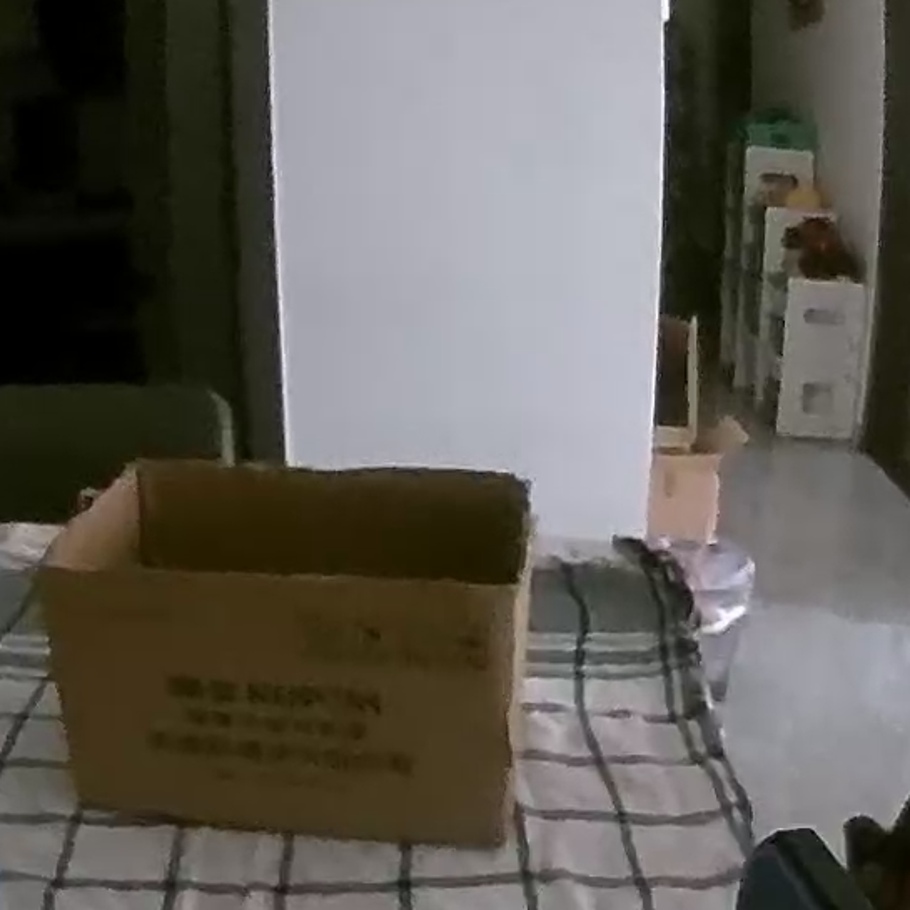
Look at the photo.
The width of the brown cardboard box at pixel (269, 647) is 8.9 inches.
